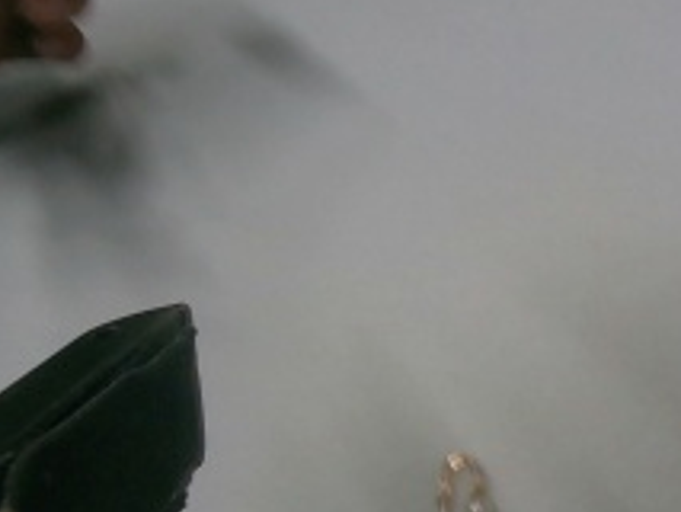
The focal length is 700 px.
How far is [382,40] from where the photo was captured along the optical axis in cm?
30.4

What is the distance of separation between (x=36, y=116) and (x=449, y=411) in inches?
10.51

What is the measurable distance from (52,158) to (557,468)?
0.256 metres

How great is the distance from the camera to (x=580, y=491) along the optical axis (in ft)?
0.474

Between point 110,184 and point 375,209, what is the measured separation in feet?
0.390

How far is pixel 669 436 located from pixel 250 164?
0.593ft

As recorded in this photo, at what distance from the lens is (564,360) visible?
0.168 metres

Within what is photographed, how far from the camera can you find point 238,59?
331mm

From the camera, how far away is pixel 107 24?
0.404m

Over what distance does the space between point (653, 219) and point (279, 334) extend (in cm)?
11.3

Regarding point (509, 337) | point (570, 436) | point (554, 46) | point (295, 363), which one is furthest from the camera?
point (554, 46)

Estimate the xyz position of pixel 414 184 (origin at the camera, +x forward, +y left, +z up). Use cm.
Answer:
(23.3, -2.5, 2.4)

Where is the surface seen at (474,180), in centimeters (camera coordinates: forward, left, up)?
(22.5, -4.4, 2.5)

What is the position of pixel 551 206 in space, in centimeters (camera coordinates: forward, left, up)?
(20.5, -6.4, 1.5)

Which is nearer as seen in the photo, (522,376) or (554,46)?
(522,376)

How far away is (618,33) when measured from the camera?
0.253 meters

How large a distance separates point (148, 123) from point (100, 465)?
0.264m

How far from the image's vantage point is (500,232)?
0.674 feet

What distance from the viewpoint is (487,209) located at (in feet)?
0.701

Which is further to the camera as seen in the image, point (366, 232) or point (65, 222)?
point (65, 222)

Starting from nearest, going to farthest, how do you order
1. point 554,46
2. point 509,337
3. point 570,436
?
point 570,436 → point 509,337 → point 554,46

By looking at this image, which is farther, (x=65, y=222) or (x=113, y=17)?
(x=113, y=17)

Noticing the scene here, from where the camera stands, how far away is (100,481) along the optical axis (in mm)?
71
